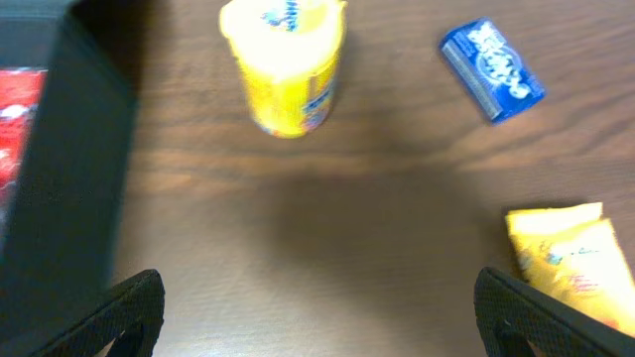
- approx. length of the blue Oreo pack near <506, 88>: 0.077 m
